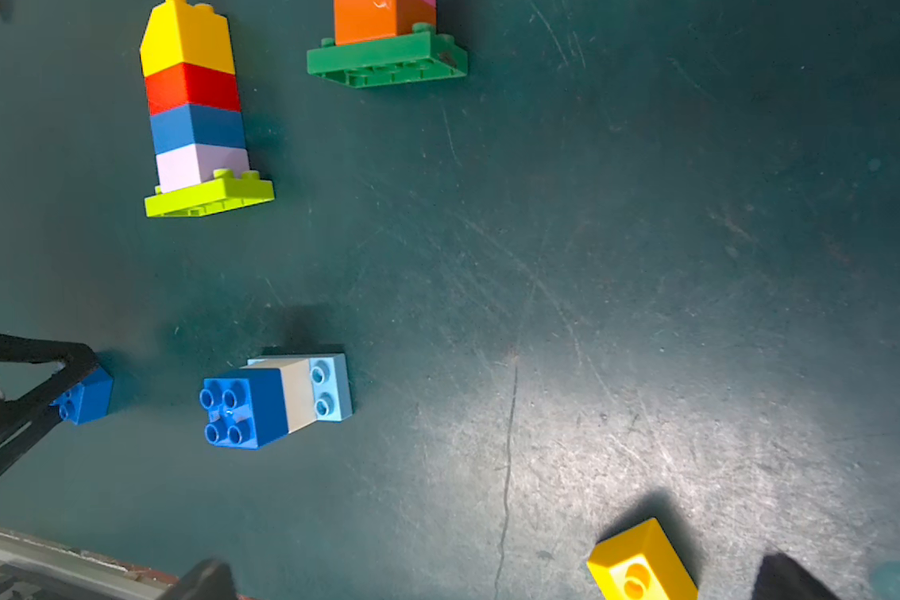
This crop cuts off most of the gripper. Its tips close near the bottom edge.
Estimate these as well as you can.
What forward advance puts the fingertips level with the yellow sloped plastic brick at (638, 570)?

Estimated 0.073 m.

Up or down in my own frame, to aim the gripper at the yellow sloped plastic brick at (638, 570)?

The gripper should go down.

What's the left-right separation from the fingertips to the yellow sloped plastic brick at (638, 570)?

About 0.057 m right, I think.

